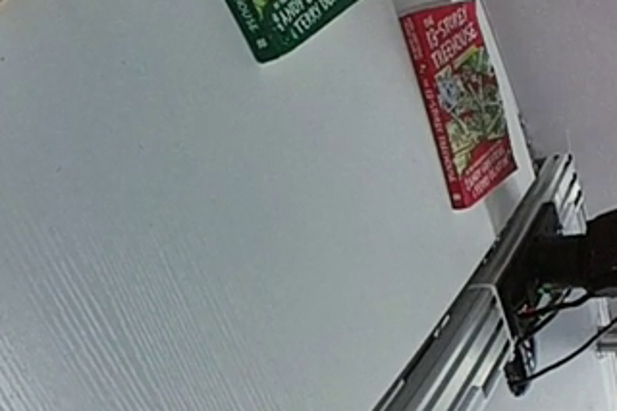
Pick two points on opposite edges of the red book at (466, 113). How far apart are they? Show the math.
Actual span: about 19.3 cm
Edges: (437, 9), (488, 191)
Span in the image = sqrt((488 - 437)^2 + (191 - 9)^2) = 189 px
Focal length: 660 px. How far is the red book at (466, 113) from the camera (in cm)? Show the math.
Distance from the camera = focal length * actual span / span in the image = 660 * 19.3 / 189 = 67.4 cm
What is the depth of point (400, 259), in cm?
54.8
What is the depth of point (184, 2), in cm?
42.1
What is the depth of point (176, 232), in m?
0.389
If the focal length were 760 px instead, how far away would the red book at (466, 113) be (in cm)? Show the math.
Distance from the camera = focal length * actual span / span in the image = 760 * 19.3 / 189 = 77.6 cm
